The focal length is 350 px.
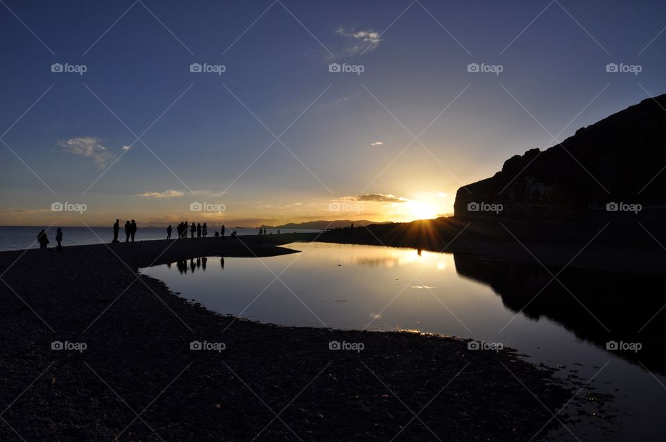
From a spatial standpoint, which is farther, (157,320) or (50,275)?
(50,275)

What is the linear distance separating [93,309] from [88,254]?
25.2 metres

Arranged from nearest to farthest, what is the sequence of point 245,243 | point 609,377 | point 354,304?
point 609,377 < point 354,304 < point 245,243

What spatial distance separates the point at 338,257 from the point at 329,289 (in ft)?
87.5

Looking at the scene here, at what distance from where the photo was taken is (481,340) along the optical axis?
1558 cm

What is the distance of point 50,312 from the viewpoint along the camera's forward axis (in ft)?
53.5

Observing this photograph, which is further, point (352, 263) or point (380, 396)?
point (352, 263)

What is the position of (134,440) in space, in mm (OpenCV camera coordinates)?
(-4164, 4593, 7355)

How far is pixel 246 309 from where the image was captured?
66.7ft

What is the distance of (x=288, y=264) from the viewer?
145 ft

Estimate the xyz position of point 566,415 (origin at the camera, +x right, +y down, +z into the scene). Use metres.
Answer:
(6.27, 5.22, 9.44)

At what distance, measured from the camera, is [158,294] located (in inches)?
886

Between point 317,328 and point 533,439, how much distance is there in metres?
9.96

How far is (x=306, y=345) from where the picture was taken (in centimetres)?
1413

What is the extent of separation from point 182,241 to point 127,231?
1389 centimetres

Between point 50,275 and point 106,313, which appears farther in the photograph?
point 50,275

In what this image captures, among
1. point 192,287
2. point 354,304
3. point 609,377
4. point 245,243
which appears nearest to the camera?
point 609,377

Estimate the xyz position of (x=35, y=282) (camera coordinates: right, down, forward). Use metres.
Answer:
(-18.71, 3.89, 22.09)

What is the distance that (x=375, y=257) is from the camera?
55812 mm

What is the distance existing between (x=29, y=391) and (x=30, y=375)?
3.71 feet

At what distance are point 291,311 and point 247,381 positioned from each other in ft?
31.0

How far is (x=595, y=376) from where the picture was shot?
12.0m

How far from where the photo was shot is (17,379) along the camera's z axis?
9445 mm
